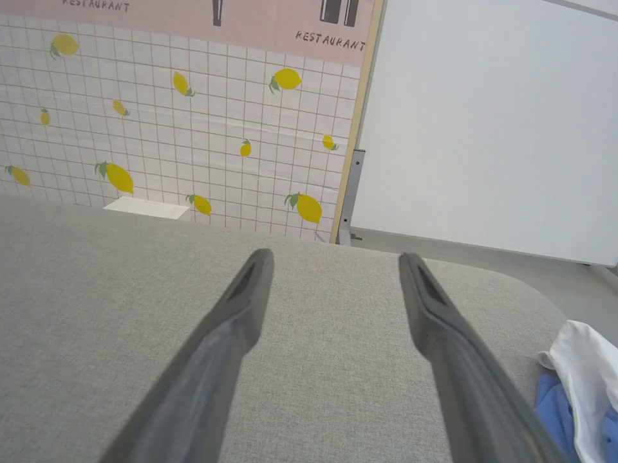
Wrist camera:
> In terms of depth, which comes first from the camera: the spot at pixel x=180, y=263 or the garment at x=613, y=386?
garment at x=613, y=386
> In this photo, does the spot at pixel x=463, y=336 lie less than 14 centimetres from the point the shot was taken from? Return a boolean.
true
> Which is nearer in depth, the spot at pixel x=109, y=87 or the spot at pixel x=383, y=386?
spot at pixel x=383, y=386
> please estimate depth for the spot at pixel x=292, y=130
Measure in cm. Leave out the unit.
89.0
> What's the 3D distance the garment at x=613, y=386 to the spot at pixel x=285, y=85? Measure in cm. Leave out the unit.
84.9
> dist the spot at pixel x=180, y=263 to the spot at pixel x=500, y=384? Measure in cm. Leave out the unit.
36.7
